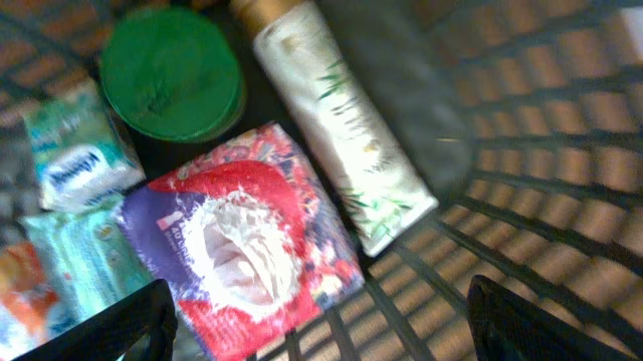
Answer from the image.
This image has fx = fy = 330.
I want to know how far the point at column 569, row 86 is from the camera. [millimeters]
Estimated at 175 mm.

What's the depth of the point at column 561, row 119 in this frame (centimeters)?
I'd estimate 19.0 cm.

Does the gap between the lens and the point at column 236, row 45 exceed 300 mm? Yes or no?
No.

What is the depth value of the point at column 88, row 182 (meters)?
Roughly 0.189 m.

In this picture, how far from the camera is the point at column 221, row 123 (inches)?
Depth: 7.1 in.

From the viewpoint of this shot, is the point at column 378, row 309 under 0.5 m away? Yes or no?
Yes.

